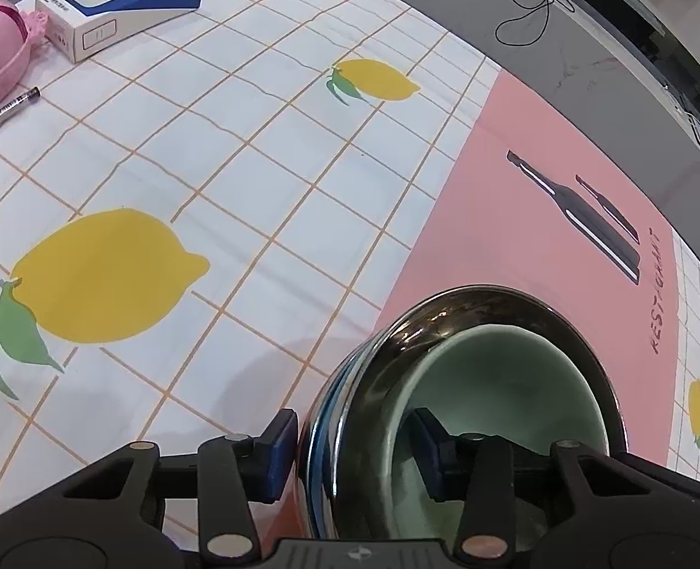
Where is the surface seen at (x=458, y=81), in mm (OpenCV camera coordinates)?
(98, -188, 361)

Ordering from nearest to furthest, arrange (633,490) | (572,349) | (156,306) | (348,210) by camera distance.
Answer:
(633,490) < (572,349) < (156,306) < (348,210)

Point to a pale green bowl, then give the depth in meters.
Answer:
(503,382), 0.155 meters

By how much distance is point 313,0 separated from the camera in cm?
34.4

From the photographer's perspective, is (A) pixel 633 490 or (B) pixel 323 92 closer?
(A) pixel 633 490

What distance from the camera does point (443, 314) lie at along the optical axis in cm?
13.6

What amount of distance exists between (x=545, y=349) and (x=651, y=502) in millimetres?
88

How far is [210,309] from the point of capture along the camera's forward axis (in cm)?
20.2

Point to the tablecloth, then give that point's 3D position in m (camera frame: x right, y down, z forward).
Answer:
(241,190), at (-0.061, -0.053, 0.234)

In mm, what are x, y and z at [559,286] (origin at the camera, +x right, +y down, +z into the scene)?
(156, 0, 297)

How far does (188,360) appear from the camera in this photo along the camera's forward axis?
18.8 cm

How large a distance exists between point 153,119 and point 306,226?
118mm

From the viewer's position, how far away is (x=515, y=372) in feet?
0.500

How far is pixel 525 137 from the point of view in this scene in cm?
36.3

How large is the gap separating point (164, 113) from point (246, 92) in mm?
57

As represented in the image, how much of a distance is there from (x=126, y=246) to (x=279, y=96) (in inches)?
5.78

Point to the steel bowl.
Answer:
[357,393]

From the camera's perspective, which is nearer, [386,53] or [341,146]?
[341,146]

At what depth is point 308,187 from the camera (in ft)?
0.822

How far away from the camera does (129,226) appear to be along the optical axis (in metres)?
0.202
